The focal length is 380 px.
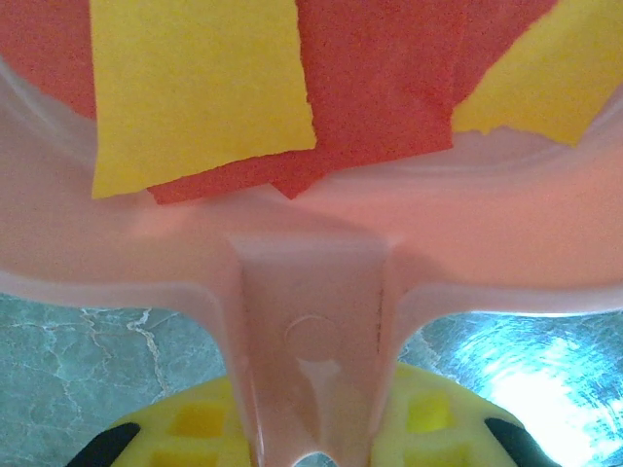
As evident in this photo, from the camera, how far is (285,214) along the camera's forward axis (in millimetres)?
66

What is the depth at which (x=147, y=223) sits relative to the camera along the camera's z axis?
2.57 inches

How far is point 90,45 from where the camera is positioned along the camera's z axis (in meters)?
0.064

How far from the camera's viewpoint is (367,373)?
6.7cm

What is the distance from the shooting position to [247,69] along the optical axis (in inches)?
2.41

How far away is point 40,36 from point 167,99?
2.5 cm

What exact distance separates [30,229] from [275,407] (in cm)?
5.3

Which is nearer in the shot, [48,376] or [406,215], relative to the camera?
[406,215]

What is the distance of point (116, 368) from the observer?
5.53 inches

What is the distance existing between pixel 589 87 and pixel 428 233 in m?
0.038

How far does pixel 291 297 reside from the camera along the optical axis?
6.2cm

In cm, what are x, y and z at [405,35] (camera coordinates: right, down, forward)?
(1.6, -3.2, 6.0)

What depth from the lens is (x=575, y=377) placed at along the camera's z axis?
14.8cm

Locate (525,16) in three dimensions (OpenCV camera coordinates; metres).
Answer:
(0.036, -0.036, 0.062)

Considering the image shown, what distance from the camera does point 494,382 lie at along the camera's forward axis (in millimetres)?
149

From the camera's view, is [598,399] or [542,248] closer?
[542,248]

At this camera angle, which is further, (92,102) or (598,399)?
(598,399)

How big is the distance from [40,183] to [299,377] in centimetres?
5.9

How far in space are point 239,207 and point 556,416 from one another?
0.177 m

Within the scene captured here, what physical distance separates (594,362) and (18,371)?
21.5 cm

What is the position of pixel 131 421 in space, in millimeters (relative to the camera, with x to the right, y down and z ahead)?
(-29, 31, 63)
